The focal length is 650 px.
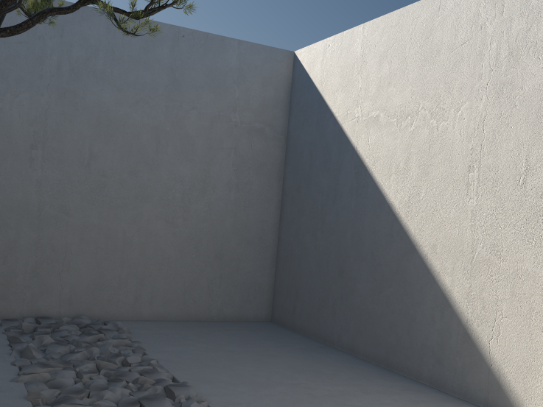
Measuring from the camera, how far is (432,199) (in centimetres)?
453

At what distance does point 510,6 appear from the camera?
4039 millimetres

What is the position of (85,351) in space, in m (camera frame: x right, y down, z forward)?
(-1.27, 1.01, 4.46)

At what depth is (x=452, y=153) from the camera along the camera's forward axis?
4390 millimetres

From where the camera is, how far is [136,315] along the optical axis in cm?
601

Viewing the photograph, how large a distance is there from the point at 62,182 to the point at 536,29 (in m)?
3.95

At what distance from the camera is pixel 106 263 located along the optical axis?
5.89m

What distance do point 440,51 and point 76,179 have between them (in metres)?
3.24

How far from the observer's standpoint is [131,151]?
19.6 ft

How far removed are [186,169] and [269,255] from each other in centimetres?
122

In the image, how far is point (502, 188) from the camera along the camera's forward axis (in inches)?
156

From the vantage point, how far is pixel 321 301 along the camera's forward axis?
226 inches

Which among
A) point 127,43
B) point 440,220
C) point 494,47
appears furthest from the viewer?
point 127,43

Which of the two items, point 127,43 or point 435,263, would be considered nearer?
point 435,263

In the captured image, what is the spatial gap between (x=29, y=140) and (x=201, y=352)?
2.36 metres

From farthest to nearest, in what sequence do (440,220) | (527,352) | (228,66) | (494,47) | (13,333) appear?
(228,66) → (13,333) → (440,220) → (494,47) → (527,352)

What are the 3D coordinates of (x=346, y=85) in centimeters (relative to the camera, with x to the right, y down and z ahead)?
(65, -103, 570)

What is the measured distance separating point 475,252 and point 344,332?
1.63 m

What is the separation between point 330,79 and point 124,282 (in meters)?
2.64

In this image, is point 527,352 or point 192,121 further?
point 192,121

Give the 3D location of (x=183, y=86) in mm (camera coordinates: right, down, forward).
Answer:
(-819, -1095, 6174)

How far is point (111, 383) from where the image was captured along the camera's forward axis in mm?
3766

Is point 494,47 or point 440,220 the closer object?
point 494,47
